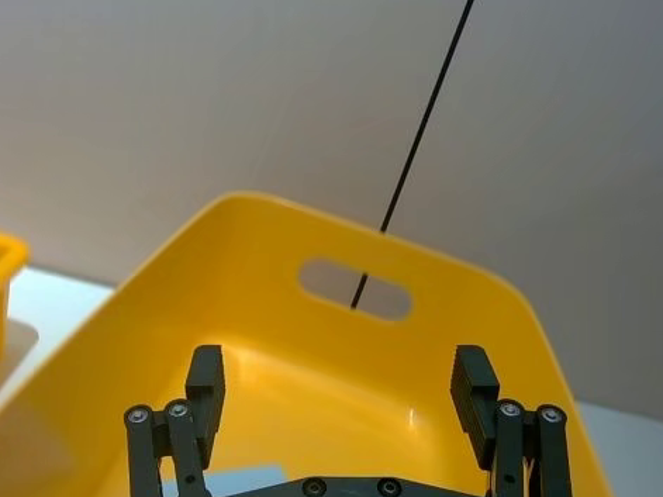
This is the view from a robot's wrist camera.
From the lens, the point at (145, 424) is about 5.5 in away.
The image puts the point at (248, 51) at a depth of 13.7 in.
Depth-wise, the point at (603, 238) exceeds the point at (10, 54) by 2.7 in.
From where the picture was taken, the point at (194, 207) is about 15.7 in away.
